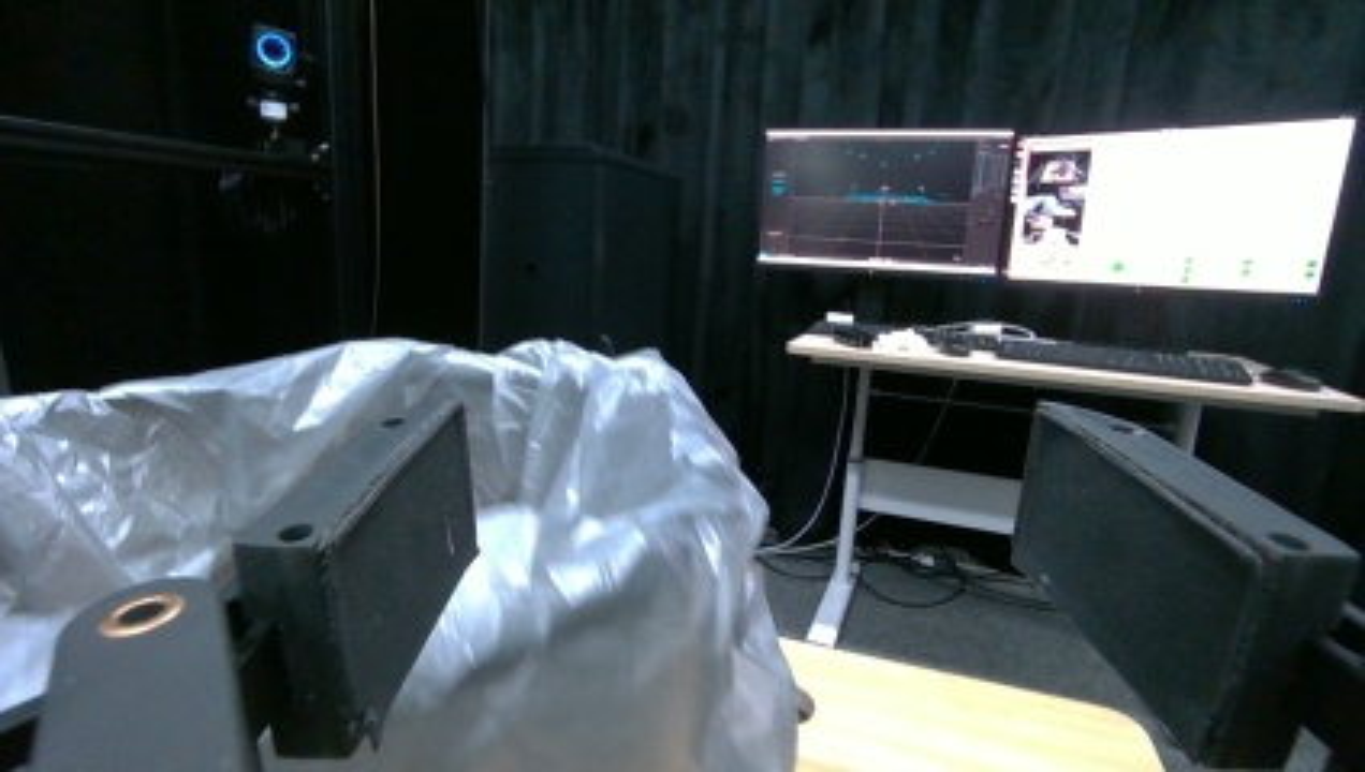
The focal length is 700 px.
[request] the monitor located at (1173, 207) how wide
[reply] about 32.8 cm
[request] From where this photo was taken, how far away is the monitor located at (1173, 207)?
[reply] about 147.6 cm
